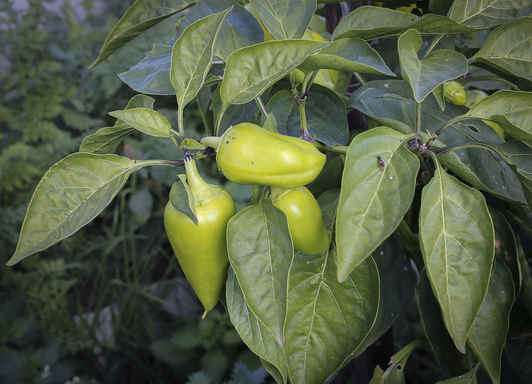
Based on this photo, what's the distance between the light green leaf at pixel x=456, y=249 and the small unripe pepper at pixel x=203, y=237? (in m) Just the number.
Answer:
0.169
The light green leaf at pixel x=456, y=249: how long? (in m) Just the number.
Answer:
0.127
The length of the small unripe pepper at pixel x=203, y=237 is what? (in m) Just the number.
Answer:
0.113
Quick check: width of the light green leaf at pixel x=456, y=249? (in m) Just the number.
Answer:
0.046
distance camera the light green leaf at pixel x=456, y=249
(in m) Just the number.
Answer:
0.318
